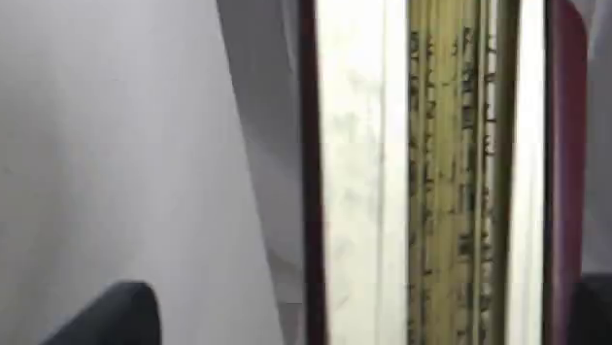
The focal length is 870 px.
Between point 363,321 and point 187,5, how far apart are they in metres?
0.27

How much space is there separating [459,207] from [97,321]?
111 mm

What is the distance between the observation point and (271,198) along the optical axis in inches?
68.48

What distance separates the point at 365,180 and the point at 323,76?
2.4cm

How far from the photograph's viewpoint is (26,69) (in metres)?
0.26

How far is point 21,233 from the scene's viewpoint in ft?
0.88

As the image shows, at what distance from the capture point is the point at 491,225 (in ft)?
0.65

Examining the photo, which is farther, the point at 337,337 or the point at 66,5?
the point at 66,5

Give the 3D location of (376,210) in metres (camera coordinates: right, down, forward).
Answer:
(0.015, 0.008, 0.181)

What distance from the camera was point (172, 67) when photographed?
39.6cm

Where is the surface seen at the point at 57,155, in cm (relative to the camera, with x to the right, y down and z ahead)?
(-8.0, -0.6, 28.8)

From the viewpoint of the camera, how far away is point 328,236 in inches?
6.64

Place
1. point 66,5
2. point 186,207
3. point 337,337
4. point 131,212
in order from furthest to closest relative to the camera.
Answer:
point 186,207 → point 131,212 → point 66,5 → point 337,337

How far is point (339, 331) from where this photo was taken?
6.67 inches

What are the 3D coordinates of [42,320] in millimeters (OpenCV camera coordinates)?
(-83, 46, 284)

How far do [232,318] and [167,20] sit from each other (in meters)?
0.21

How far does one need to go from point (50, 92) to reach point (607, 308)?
0.21m

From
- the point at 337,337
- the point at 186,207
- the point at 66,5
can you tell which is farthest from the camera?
the point at 186,207

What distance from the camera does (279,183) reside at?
170.7 centimetres

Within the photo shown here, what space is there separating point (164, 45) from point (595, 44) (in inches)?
47.11

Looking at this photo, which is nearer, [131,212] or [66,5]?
[66,5]

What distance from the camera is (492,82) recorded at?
202 mm
